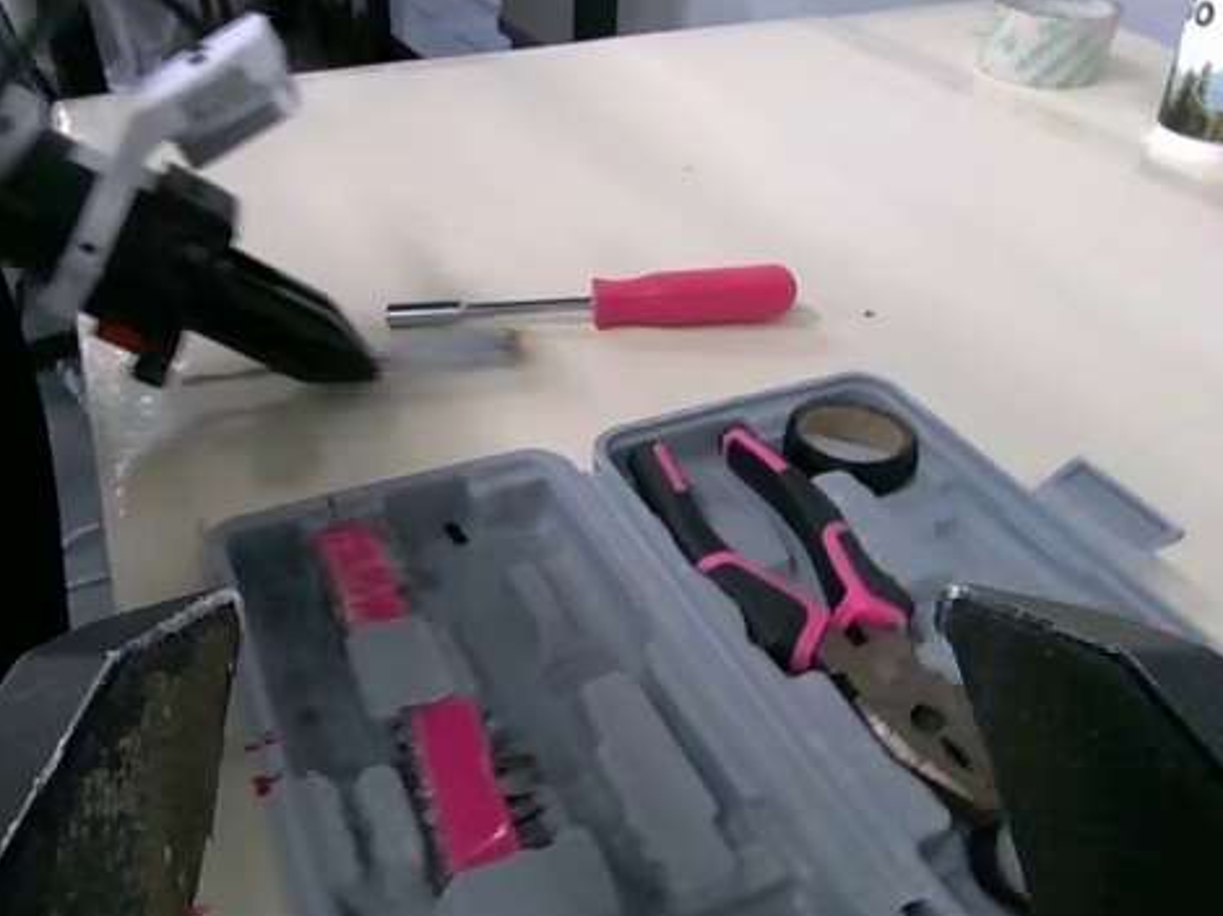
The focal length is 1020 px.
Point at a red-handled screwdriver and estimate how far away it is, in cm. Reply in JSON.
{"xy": [750, 292], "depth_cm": 40.8}
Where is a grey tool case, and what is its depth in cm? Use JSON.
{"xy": [740, 896], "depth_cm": 22.2}
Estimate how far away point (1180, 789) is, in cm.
6.6
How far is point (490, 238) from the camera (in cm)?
47.9
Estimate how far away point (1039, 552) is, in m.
0.295
